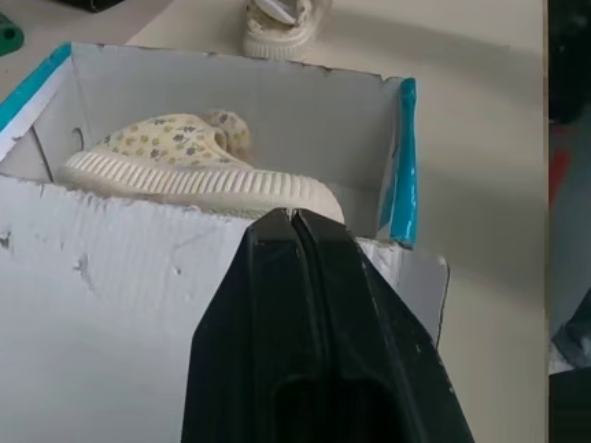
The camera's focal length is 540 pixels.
**Question:** is the surface at x=59, y=183 more distant from the lens than the surface at x=52, y=306
Reply YES or NO.
**Answer:** YES.

**Question:** Where in the image can you see a shoe?
**Answer:** x=191, y=161

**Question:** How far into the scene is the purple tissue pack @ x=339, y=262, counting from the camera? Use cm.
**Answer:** Not in the image.

**Question:** Where in the image can you see a shoebox?
**Answer:** x=316, y=124

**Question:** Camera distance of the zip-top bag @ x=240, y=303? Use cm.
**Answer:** Zip-top bag not found.

